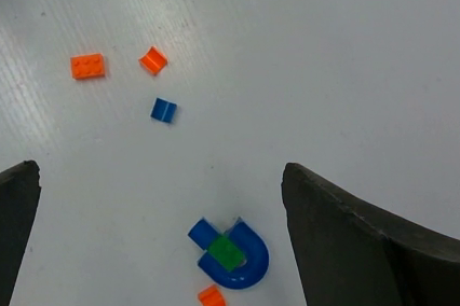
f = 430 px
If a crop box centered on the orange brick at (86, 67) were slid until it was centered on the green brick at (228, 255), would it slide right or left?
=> Right
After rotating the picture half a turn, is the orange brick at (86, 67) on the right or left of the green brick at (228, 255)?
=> Right
